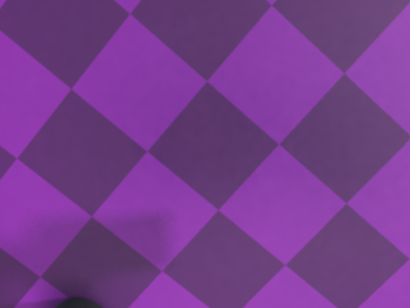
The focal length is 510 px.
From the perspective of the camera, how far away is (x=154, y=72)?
0.221 metres

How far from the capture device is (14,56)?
0.227 meters

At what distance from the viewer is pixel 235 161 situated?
0.742ft

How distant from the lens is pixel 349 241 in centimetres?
22.9

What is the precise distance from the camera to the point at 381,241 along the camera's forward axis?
22.7 centimetres

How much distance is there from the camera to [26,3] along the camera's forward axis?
22.1 centimetres

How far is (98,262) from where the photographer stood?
0.809 ft

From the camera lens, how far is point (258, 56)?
0.214m
